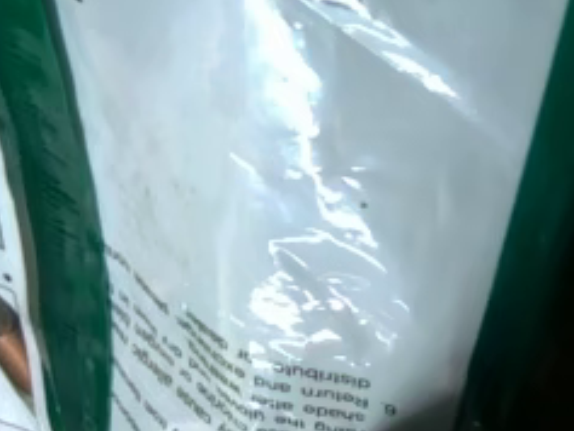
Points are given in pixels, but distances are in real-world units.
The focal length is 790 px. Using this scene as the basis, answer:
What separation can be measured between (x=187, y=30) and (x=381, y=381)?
46 millimetres

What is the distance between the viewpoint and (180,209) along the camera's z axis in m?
0.103

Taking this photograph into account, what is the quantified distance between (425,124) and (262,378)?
0.160 ft

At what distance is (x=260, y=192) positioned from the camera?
3.57 inches

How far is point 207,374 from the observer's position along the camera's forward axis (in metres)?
0.116

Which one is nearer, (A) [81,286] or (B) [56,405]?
(A) [81,286]

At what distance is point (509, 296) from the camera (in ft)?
0.251

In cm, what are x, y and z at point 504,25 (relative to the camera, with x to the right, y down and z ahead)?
(1.8, -1.6, 6.3)

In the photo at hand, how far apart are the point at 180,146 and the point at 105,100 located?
0.013m

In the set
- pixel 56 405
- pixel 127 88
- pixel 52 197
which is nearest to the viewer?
pixel 127 88

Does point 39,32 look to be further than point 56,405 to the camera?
No

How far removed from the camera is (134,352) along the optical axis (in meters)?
0.131

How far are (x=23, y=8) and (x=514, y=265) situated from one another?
0.232 ft

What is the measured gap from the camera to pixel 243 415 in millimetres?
115

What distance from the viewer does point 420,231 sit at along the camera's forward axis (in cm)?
7.9

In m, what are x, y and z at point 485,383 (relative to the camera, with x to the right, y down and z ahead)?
(0.022, 0.019, 0.084)

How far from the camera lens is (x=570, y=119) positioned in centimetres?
6.3

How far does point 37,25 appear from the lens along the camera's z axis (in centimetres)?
10.6

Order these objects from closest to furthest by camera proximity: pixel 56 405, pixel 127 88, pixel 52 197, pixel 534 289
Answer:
pixel 534 289
pixel 127 88
pixel 52 197
pixel 56 405

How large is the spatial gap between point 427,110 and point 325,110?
0.012 meters

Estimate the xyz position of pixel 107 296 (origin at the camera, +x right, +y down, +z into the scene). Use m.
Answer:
(-0.027, 0.013, 0.129)

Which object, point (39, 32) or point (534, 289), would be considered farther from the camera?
point (39, 32)

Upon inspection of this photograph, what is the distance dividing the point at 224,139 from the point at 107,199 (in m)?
0.030
